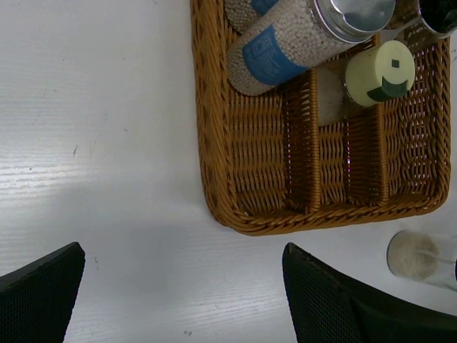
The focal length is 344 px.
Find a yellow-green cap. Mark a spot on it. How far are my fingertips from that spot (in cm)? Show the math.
Where the fingertips would meet: pixel (180, 247), depth ≈ 14.9 cm
Yellow-green cap: pixel (379, 72), depth ≈ 27.8 cm
Forward = object depth − fingertip depth = 27.8 − 14.9 = 12.9 cm
Right of the fingertips ≈ 15.8 cm
Down from the fingertips ≈ -12.8 cm
Total distance = √(forward² + right² + down²) = √(12.9² + 15.8² + (-12.8)²) = 24.1 cm
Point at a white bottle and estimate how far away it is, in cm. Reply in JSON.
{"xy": [291, 41], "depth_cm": 25.3}
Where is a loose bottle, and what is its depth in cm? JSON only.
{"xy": [426, 256], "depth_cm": 40.0}
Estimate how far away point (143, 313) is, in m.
0.335
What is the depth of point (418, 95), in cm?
40.5
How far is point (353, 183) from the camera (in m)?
0.397
